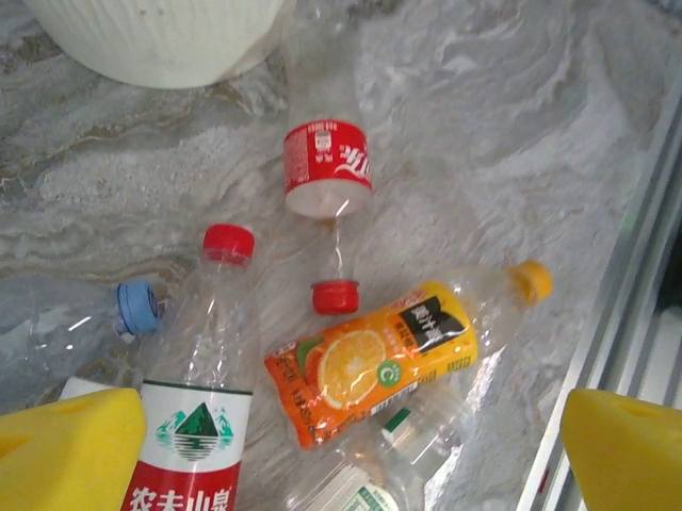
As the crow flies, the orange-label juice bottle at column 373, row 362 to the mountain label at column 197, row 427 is 9.9 centimeters.
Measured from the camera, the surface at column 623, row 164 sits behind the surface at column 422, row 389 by 12.8 centimeters.
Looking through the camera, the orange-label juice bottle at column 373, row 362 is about 23.9 centimeters away.
